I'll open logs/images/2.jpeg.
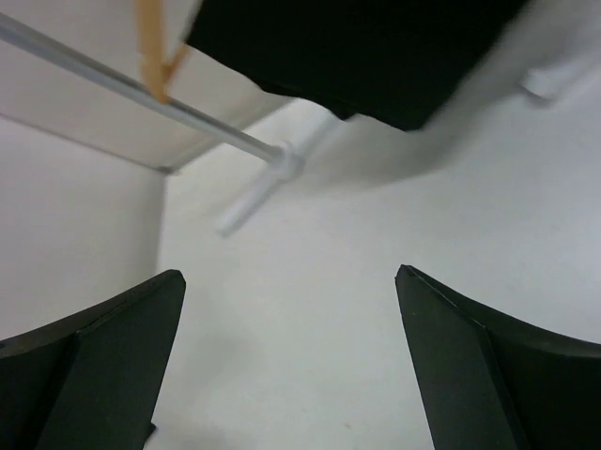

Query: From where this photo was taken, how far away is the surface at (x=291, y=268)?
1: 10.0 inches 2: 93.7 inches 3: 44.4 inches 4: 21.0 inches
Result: 4
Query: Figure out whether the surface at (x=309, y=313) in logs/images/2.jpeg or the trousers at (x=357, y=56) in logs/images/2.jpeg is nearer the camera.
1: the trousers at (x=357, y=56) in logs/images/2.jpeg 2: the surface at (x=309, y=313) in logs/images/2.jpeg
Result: 1
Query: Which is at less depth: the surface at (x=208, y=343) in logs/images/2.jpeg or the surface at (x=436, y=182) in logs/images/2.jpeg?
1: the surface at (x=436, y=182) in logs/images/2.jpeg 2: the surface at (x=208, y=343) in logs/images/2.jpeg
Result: 1
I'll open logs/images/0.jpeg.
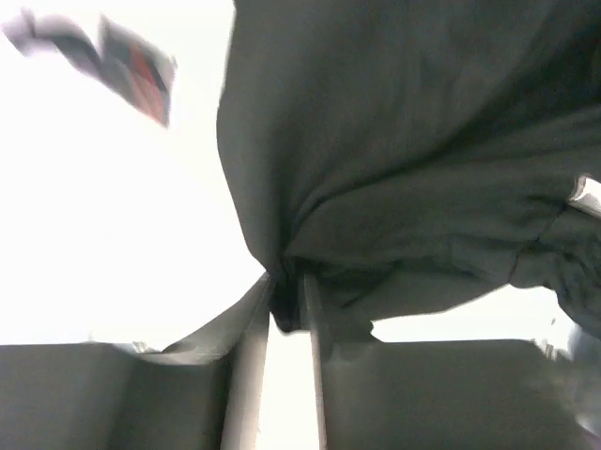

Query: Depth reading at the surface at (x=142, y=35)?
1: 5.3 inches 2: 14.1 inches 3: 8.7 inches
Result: 2
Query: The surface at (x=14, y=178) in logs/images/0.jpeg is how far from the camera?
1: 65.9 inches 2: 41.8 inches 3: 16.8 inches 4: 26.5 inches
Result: 3
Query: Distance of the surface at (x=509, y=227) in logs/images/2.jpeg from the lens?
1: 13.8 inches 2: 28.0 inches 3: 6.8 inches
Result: 1
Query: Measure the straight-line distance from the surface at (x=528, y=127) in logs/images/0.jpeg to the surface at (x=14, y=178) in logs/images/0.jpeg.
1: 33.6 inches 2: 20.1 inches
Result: 2
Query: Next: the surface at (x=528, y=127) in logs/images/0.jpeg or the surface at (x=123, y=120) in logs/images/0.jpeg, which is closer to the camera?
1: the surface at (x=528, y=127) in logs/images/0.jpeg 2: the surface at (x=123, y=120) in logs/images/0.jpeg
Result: 1
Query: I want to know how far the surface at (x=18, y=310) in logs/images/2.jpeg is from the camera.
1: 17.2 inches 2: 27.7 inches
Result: 2
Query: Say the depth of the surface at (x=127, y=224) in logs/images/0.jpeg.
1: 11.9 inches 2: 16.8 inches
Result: 2
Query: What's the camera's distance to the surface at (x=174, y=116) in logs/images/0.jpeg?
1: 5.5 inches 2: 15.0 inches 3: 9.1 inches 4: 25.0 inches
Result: 2
